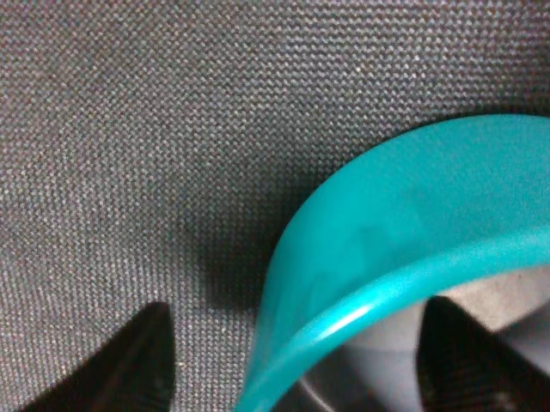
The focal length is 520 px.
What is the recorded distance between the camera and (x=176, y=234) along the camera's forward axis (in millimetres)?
133

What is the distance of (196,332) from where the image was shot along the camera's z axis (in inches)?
5.72

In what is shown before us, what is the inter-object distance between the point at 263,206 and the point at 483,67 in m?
0.058

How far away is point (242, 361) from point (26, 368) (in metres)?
0.065

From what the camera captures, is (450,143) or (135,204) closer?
(450,143)

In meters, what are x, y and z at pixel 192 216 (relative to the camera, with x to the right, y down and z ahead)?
(-0.021, 0.003, 0.131)

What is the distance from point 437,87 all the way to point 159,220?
0.073 meters

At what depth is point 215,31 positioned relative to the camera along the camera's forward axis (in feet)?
0.367

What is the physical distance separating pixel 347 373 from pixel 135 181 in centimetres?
7.8

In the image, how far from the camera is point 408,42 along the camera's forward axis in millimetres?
110

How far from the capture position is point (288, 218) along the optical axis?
129 mm

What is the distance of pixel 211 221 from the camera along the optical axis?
131 millimetres

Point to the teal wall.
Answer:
(404, 214)

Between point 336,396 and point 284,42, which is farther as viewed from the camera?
point 336,396

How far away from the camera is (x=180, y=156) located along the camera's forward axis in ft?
0.409

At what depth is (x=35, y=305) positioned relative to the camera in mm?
146

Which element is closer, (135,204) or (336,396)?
(135,204)

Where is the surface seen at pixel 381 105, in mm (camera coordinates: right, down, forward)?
(23, -22, 115)
